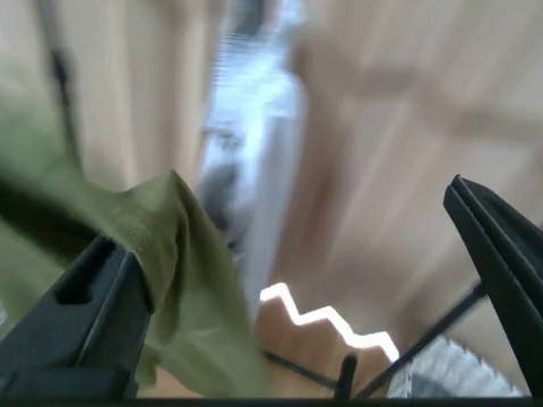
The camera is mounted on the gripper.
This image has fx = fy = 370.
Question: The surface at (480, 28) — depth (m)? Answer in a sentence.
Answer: From the viewpoint of this photo, the surface at (480, 28) is 0.498 m away.

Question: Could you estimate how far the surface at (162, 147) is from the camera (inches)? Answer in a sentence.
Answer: The depth of the surface at (162, 147) is 35.8 in.

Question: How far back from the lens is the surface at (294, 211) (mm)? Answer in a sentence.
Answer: Along the camera's viewing axis, the surface at (294, 211) is 883 mm out.

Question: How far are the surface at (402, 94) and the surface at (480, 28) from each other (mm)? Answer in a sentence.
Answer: The segment joining the surface at (402, 94) and the surface at (480, 28) has a length of 141 mm.

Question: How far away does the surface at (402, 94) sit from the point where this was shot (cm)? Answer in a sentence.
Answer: The distance between the lens and the surface at (402, 94) is 60.0 cm.

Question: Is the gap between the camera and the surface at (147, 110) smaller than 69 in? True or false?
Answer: True.

